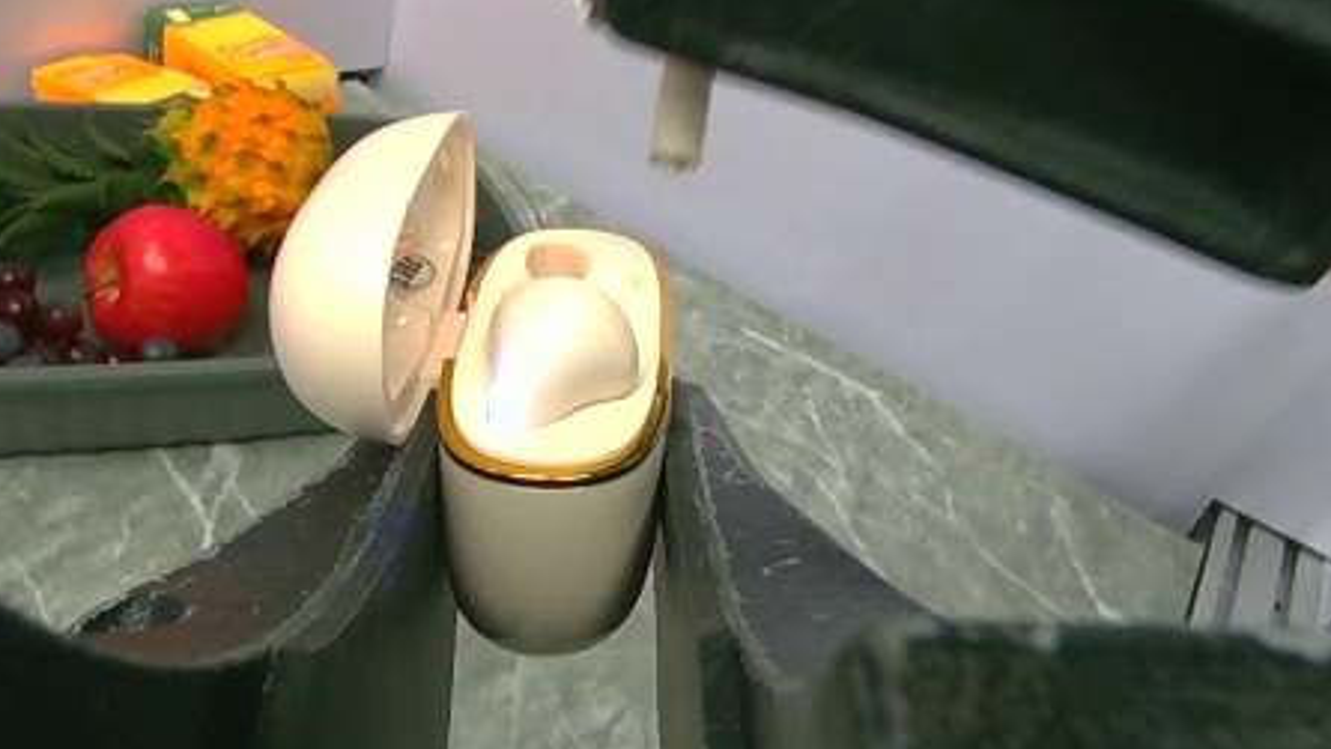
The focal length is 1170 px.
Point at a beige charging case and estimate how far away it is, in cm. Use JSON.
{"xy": [544, 362], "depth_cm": 11.0}
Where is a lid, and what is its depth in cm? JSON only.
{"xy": [371, 264], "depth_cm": 10.3}
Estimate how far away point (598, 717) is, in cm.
49.3
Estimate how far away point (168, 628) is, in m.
0.07
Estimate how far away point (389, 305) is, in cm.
11.2
